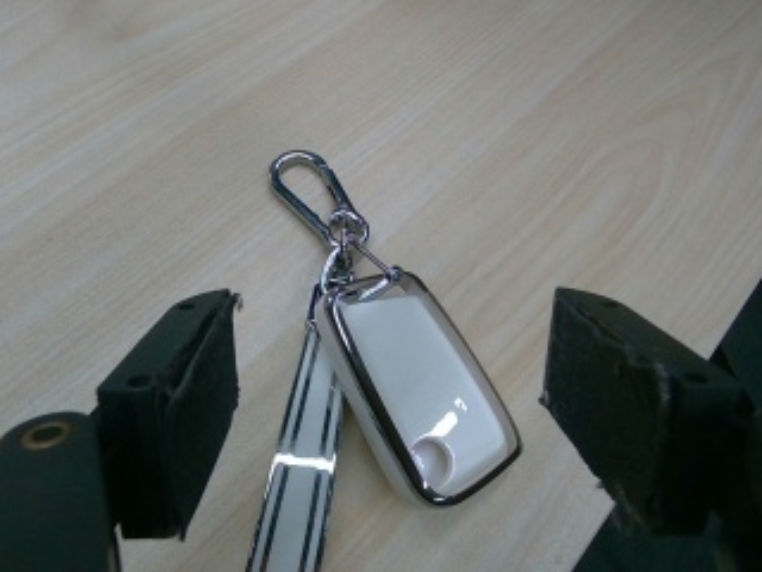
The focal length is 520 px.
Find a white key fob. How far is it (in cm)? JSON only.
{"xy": [417, 387], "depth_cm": 14.5}
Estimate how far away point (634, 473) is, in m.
0.073
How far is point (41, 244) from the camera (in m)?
0.165
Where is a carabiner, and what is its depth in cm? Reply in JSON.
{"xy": [344, 218], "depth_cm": 18.0}
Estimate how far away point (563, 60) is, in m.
0.229
